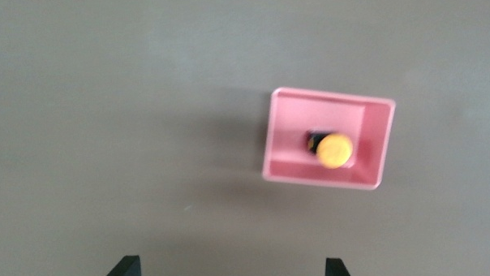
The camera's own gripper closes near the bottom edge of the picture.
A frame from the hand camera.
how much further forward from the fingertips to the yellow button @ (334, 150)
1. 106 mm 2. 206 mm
2.
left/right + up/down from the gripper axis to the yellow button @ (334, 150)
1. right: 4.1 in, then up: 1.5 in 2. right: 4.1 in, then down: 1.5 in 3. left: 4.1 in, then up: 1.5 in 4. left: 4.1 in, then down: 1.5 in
1.
